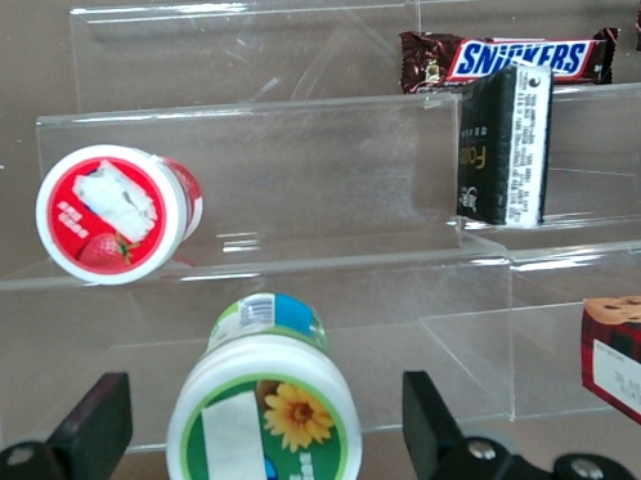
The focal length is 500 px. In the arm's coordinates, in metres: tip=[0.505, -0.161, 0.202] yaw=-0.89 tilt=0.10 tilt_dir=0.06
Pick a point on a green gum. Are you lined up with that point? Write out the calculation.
Green gum: at (267, 422)
Spot straight below the gripper: (268, 380)
Gap right in the image ~ 0.000 m
Gap up in the image ~ -0.004 m
Image right, in the arm's axes = (cos(yaw), sin(yaw)) = (cos(-0.89), sin(-0.89)) = (0.629, -0.777)
Image up, in the arm's axes = (-sin(yaw), cos(yaw)) = (0.777, 0.629)
Move = gap right * image right + gap up * image up = 0.000 * (0.629, -0.777) + (-0.004) * (0.777, 0.629) = (-0.003, -0.003) m
Target = tip + move = (0.505, -0.161) + (-0.003, -0.003) = (0.502, -0.164) m
Length of the move = sqrt((-0.003)**2 + (-0.003)**2) = 0.004 m
Lined up (within 0.02 m)? 0.004 < 0.02, so yes
